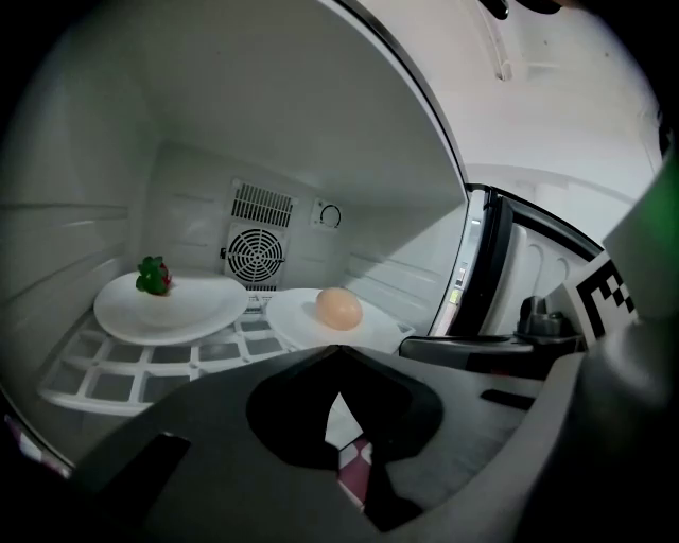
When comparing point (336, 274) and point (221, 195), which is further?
point (336, 274)

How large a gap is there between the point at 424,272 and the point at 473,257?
68 mm

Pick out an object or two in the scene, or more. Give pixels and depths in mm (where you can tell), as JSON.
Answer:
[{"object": "white wire shelf", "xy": [101, 366]}, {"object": "round fan grille", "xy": [253, 255], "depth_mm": 211}, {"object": "brown egg", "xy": [338, 308]}, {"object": "white plate", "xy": [292, 320]}]

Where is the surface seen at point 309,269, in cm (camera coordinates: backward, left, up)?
(-29.0, 5.8, -0.2)

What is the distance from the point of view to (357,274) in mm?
300

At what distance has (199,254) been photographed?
17.0cm

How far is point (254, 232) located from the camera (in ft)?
0.674

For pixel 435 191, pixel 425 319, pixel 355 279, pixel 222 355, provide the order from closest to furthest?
pixel 222 355, pixel 435 191, pixel 425 319, pixel 355 279

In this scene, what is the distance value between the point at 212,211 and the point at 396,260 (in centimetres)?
27.1

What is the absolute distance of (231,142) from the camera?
0.419 ft

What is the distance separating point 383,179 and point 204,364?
0.240m

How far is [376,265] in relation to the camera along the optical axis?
0.888ft

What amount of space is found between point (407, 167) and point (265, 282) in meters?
0.242

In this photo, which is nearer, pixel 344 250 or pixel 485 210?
pixel 485 210

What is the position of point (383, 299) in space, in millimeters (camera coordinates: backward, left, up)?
(-256, -70, -51)

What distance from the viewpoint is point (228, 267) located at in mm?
194

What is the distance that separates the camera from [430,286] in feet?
0.675

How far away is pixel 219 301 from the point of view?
136mm
